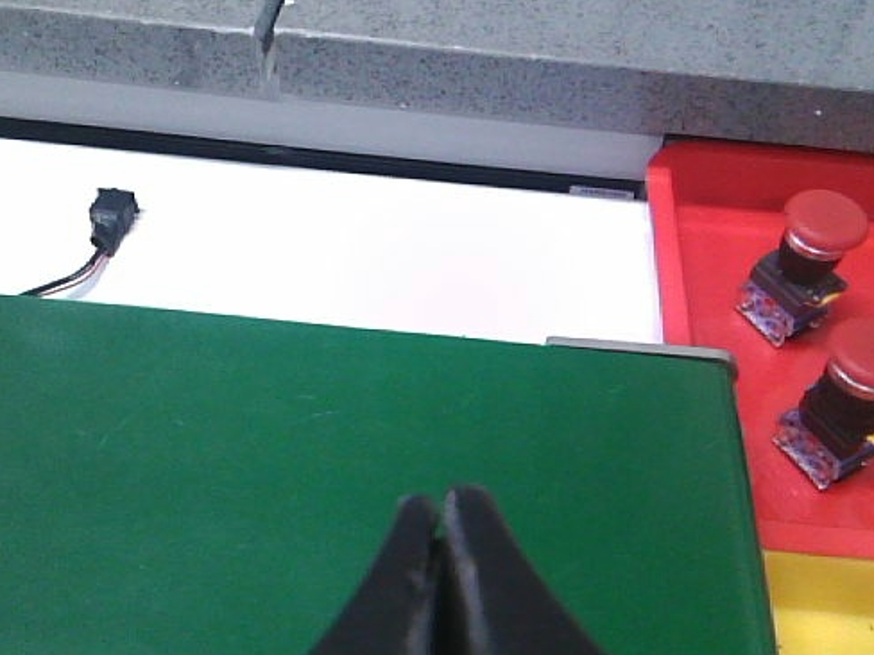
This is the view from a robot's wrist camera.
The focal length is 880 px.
Input: gripper close to the yellow plastic tray at x=853, y=618: should it move right or left to line up?
Output: right
Input: Would a 300 millimetres advance along the gripper axis leave the fingertips short of the level of the yellow plastic tray at x=853, y=618? True or false?
Output: false
